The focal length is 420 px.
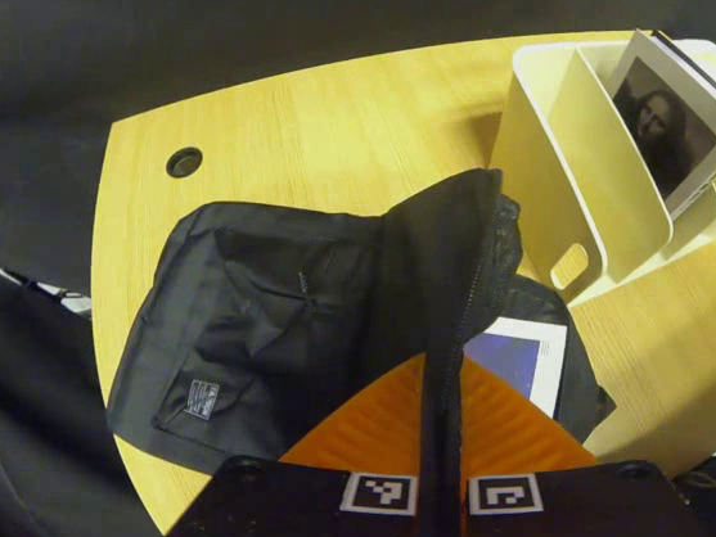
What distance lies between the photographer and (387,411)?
0.357 feet

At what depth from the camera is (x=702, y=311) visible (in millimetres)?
385

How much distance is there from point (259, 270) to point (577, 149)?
14.71 inches

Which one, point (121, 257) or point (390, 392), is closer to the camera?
point (390, 392)

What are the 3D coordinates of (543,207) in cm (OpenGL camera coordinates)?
(18.3, 6.5, -37.2)

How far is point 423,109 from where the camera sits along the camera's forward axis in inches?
20.99

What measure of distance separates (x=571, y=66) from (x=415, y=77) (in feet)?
0.898

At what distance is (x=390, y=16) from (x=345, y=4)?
73mm

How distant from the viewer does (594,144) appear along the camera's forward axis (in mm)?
360

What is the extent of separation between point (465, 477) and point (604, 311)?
41.6 cm

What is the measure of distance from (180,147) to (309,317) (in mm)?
369

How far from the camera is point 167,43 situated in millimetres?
441

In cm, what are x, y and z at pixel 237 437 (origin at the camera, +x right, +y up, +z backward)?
(-11.7, -18.1, -34.4)

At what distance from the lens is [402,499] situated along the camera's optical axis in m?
0.069

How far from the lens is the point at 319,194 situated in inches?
19.54

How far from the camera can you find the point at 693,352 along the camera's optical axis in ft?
1.212

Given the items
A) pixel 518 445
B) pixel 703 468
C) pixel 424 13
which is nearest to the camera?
pixel 518 445

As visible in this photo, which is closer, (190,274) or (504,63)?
(190,274)

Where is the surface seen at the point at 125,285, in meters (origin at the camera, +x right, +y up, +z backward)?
(-0.307, -0.038, -0.480)

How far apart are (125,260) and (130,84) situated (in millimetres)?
296

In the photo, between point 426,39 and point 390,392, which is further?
point 426,39

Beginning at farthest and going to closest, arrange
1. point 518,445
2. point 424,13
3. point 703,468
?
point 424,13, point 703,468, point 518,445

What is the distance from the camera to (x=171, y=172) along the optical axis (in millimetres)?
534
